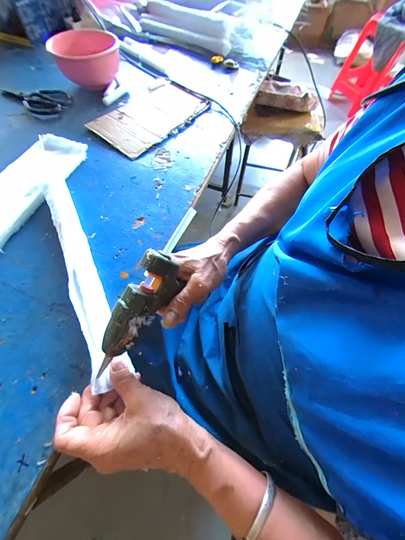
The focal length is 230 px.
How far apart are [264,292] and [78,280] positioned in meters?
0.228

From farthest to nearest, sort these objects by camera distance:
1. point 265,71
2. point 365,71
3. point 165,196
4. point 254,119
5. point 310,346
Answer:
point 365,71
point 254,119
point 265,71
point 165,196
point 310,346

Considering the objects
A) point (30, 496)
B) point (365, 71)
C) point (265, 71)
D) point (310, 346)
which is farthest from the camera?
point (365, 71)

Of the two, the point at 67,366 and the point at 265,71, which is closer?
the point at 67,366

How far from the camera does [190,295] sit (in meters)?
0.233

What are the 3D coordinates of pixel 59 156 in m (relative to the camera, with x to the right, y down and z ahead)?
(-0.259, -0.206, 0.414)

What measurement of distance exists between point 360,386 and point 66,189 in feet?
1.411

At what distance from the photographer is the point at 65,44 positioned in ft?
1.696

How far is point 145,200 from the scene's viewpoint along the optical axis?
0.382 meters

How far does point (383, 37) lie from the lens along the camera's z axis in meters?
1.273

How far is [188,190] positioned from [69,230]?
0.645 feet

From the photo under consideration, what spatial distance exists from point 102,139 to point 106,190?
142 millimetres

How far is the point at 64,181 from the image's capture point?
1.248 ft

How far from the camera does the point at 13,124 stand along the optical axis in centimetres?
48.1

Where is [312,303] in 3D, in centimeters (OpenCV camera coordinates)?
(7.5, 2.3, 15.6)

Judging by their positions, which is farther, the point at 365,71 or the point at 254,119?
the point at 365,71

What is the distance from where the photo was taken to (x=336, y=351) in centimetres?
13.5

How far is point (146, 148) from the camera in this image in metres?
0.444

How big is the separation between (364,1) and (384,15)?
78.6cm

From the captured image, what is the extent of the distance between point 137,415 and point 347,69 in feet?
7.458

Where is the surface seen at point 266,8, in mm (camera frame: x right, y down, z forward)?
(219, -890, 776)

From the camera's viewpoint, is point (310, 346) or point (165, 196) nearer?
point (310, 346)

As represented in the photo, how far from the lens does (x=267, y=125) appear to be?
86.3 cm
